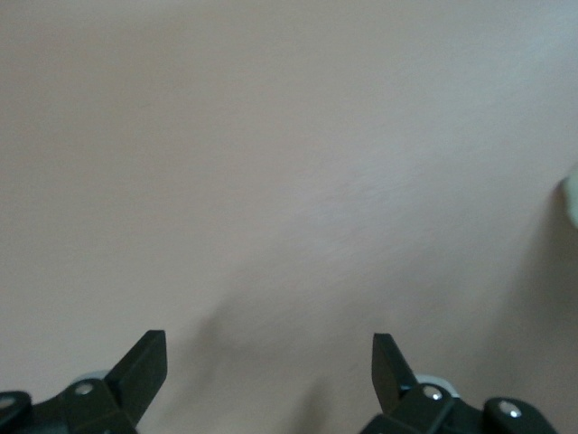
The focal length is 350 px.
What is the depth value of pixel (198, 61)? 26.5 cm
How far is pixel (549, 395) from me, looking through this camera? 20.5 cm
Could you work out the distance between pixel (203, 316) and pixel (198, 61)? 18.8 cm
Find the distance between pixel (30, 278) and pixel (51, 167). 7.1 cm
how far away is pixel (27, 230) from the camera in this shot 20.2 cm
Okay, pixel (25, 63) versus pixel (30, 278): which one's closer to the camera? pixel (30, 278)
How far off is pixel (203, 316) from whoever took this picture? 19.7 cm
Determine whether pixel (51, 167) is positioned at a distance of less than 10 cm from the camera. no
